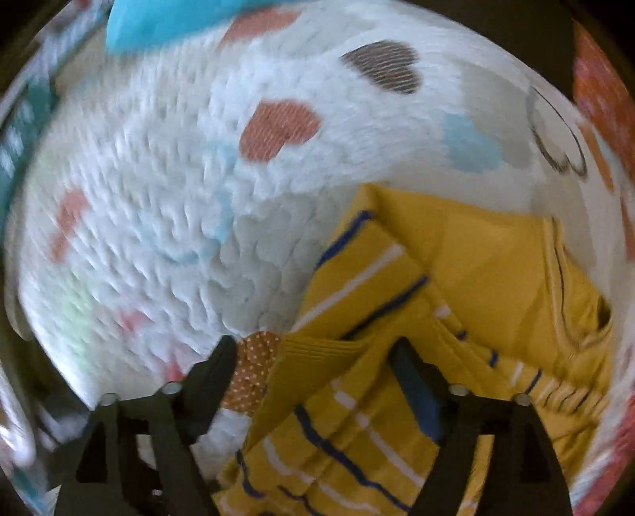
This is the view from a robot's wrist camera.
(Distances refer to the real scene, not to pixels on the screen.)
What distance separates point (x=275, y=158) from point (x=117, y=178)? Best guess: 16.0 cm.
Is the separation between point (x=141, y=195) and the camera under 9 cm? No.
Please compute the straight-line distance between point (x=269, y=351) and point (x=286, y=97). approx 18.5 cm
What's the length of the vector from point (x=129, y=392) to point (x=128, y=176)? It comes to 18.9 cm.
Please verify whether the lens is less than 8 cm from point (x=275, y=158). No.
